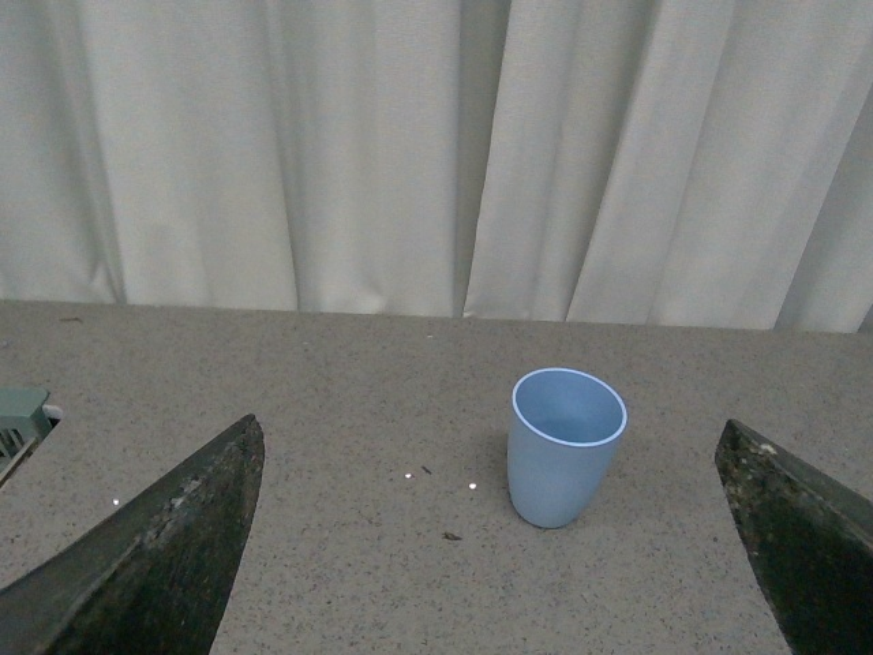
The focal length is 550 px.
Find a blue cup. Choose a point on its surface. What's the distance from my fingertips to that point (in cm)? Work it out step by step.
Where the fingertips would meet: at (484, 450), depth: about 10.2 cm
Blue cup: at (564, 445), depth: about 34.4 cm
Forward = object depth - fingertip depth = 34.4 - 10.2 = 24.2 cm
Right of the fingertips: about 7.2 cm
Down from the fingertips: about 4.8 cm
Distance = sqrt(forward^2 + right^2 + down^2) = sqrt(24.2^2 + 7.2^2 + 4.8^2) = 25.7 cm
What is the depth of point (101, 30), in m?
0.486
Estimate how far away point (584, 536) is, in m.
0.408
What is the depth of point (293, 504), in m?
0.417
